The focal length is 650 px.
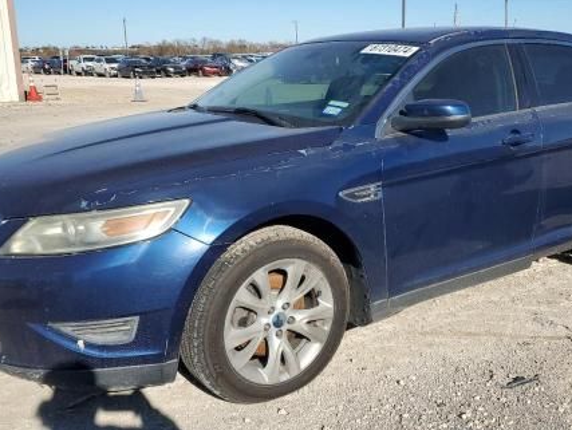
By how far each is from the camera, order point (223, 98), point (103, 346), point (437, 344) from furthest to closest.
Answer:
point (223, 98) > point (437, 344) > point (103, 346)

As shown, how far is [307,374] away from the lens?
10.0 feet

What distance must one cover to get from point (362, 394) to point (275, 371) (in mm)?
425

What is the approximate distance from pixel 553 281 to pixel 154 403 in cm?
279

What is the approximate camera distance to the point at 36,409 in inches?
118

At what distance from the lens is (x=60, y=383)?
8.76 feet

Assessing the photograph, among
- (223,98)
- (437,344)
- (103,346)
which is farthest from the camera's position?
(223,98)

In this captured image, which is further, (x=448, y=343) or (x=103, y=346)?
(x=448, y=343)

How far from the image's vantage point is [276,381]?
9.70ft

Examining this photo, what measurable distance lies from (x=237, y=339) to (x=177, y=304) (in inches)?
13.6

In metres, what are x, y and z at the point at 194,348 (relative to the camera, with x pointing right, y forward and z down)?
(-0.38, 2.75, 0.56)

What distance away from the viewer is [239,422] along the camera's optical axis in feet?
9.28

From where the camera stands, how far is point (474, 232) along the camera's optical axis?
3495 mm

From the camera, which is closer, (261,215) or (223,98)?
(261,215)

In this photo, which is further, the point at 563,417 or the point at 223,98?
the point at 223,98

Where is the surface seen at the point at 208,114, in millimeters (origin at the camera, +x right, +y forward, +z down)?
(-445, 3847, -581)

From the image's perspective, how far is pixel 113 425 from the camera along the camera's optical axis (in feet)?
9.34

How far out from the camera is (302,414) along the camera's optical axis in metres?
2.87

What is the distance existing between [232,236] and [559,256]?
10.5 feet

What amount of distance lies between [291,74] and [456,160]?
4.02 feet

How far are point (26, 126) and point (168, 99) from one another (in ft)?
28.7

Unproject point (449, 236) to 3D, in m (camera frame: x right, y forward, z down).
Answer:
(0.86, 3.39, 0.11)

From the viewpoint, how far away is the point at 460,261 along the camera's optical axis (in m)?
3.49
